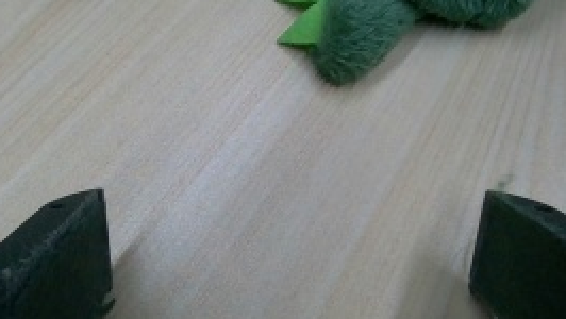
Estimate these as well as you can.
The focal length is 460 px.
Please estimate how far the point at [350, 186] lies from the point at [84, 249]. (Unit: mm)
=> 65 mm
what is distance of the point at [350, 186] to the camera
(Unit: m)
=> 0.12 m
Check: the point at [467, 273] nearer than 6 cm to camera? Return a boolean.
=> false
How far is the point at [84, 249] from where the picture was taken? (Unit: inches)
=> 3 in
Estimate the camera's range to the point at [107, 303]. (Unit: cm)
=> 10 cm
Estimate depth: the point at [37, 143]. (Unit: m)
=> 0.12 m
